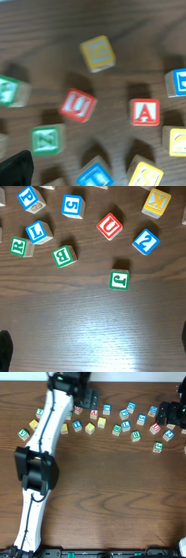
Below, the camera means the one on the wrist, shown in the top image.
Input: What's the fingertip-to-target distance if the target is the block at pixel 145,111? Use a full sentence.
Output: The straight-line distance between the gripper tips and the block at pixel 145,111 is 109 millimetres.
